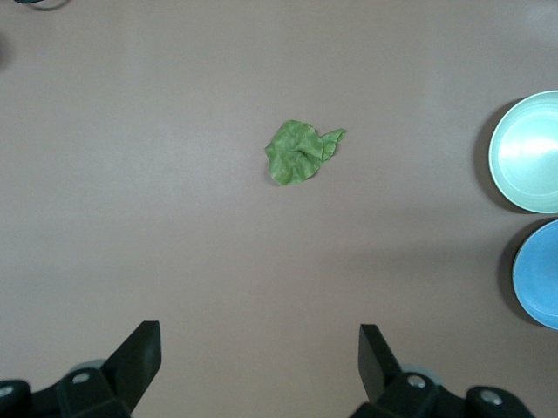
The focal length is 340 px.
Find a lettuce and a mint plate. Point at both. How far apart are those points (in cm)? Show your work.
Lettuce: at (298, 151), depth ≈ 57.7 cm
Mint plate: at (532, 151), depth ≈ 55.9 cm
Offset in the image plane ≈ 38.9 cm
Depth offset = 57.7 - 55.9 = 1.8 cm
Straight-line distance = √(offset in the image plane² + depth offset²) = √(38.9² + 1.8²) = 38.9 cm
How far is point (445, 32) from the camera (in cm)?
55.9
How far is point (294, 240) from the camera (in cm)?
60.0
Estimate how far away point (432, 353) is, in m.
0.601
